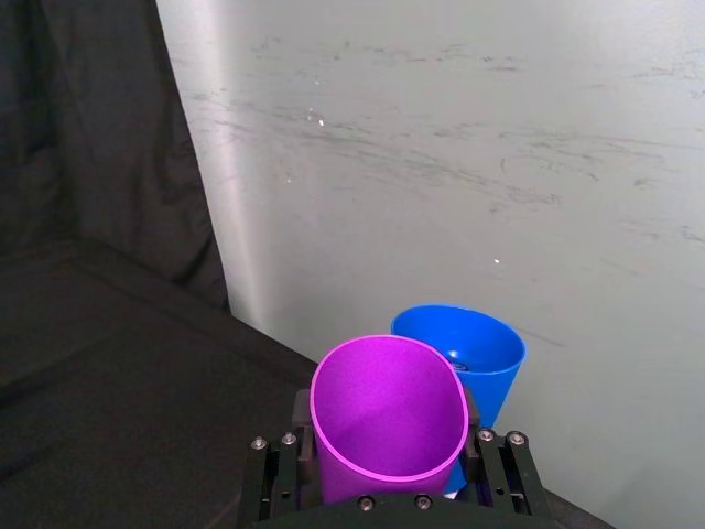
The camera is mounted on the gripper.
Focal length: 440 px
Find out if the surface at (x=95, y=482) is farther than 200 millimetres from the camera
Yes
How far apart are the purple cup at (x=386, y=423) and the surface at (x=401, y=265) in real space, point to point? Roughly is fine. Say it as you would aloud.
Five hundred twenty-five millimetres
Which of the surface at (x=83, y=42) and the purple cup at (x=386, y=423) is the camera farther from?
The surface at (x=83, y=42)
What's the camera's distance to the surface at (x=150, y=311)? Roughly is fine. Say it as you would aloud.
Five hundred thirty-five millimetres
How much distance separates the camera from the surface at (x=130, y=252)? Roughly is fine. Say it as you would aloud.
Seven hundred ninety-three millimetres
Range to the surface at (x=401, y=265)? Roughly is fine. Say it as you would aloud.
Six hundred ninety millimetres
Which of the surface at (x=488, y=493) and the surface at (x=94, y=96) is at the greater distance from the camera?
The surface at (x=94, y=96)
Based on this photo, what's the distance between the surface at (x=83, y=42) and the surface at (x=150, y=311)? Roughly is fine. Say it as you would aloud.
Four hundred forty-five millimetres
